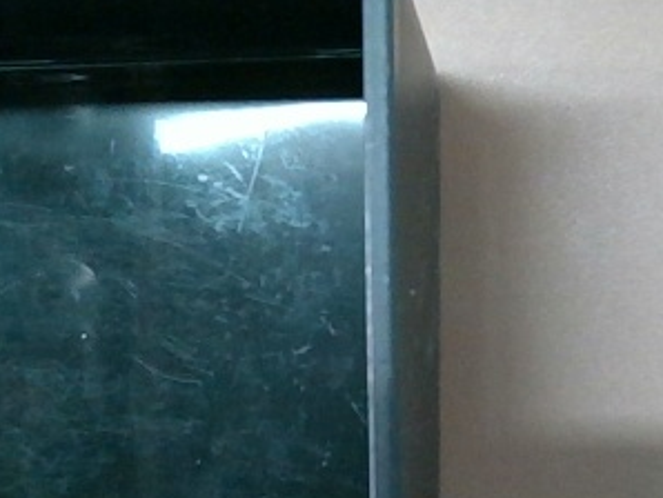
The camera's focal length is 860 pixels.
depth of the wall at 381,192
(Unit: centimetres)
12.4 centimetres
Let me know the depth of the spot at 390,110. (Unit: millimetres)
124 millimetres
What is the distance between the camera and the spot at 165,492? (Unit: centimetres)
23.7 centimetres
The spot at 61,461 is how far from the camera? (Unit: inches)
9.7 inches
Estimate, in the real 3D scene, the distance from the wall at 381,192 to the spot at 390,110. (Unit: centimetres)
1.2 centimetres
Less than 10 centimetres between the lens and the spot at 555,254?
no
